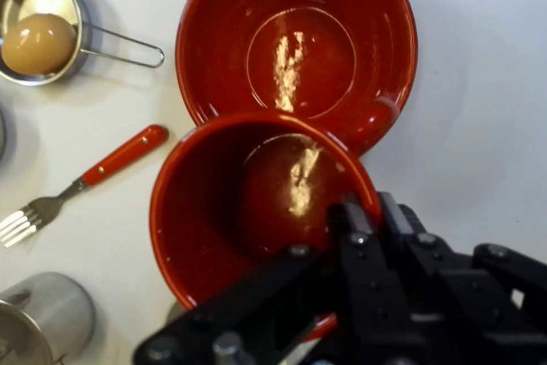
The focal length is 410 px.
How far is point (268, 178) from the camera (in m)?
0.231
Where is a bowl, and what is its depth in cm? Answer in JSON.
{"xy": [295, 47], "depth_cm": 31.9}
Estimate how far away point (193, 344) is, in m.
0.086
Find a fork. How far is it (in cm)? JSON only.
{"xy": [26, 221], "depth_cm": 39.2}
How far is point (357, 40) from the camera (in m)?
0.301
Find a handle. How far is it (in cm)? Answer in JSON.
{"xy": [153, 135], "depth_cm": 34.5}
